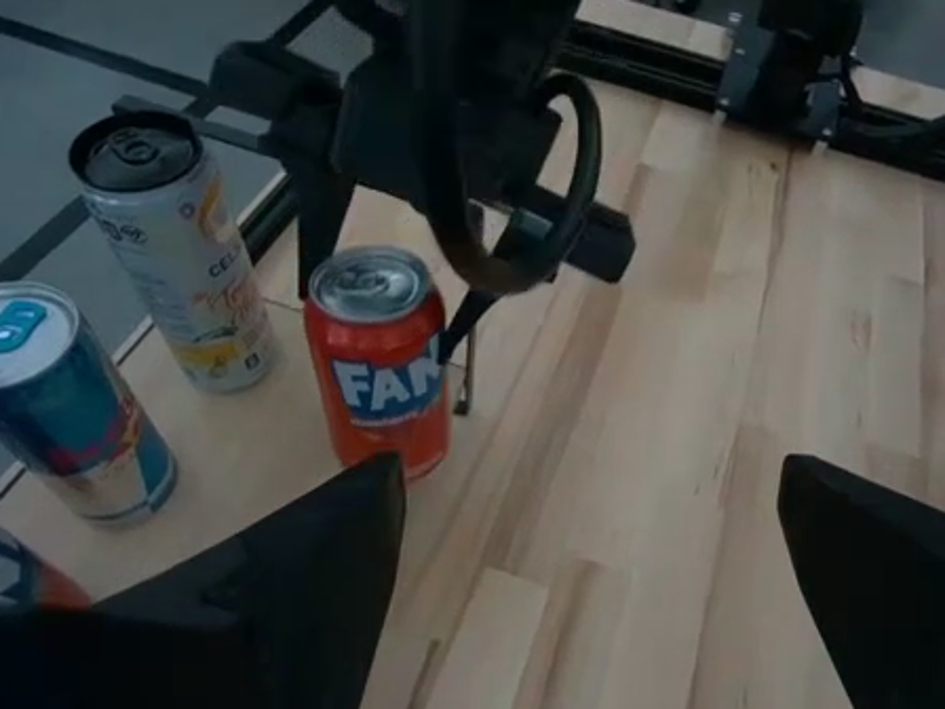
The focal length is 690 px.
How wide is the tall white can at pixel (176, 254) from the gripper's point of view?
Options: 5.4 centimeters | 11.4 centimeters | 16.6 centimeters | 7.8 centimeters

5.4 centimeters

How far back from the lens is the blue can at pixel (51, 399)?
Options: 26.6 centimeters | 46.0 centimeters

26.6 centimeters

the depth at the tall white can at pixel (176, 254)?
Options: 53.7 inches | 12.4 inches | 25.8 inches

12.4 inches

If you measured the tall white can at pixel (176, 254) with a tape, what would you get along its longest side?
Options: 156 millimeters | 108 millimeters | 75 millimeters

156 millimeters

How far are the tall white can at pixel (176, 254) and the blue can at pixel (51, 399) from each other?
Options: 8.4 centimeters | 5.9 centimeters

8.4 centimeters

